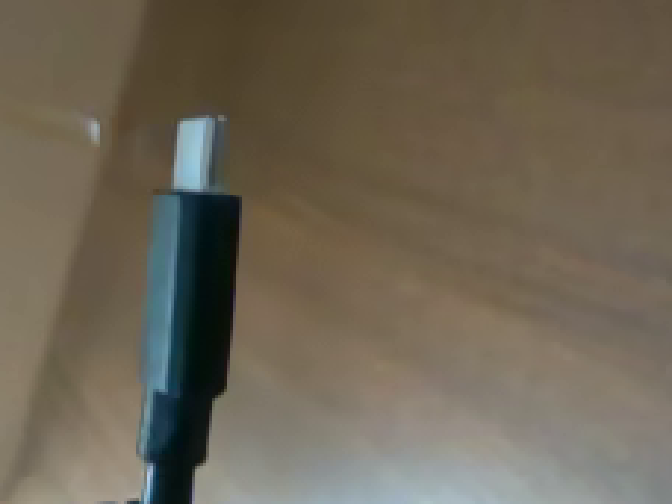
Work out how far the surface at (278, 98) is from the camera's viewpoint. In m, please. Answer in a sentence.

From where the picture was taken, the surface at (278, 98) is about 0.641 meters away.

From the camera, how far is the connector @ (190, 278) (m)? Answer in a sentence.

Seen from the camera, the connector @ (190, 278) lies at a depth of 0.089 meters.

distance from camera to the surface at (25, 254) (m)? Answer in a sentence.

The surface at (25, 254) lies at roughly 0.856 meters from the camera.

